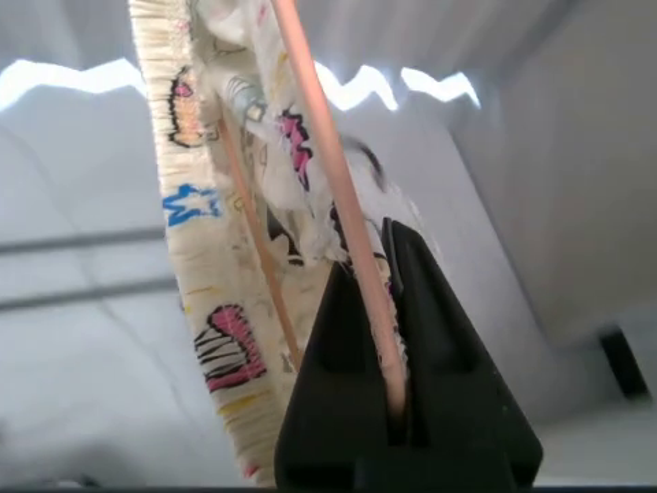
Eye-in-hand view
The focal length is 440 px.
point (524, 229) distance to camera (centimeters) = 137
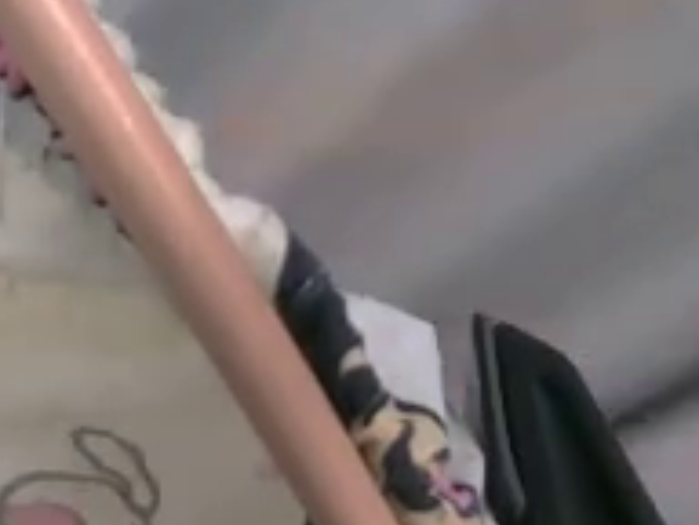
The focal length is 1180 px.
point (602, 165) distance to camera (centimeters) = 115
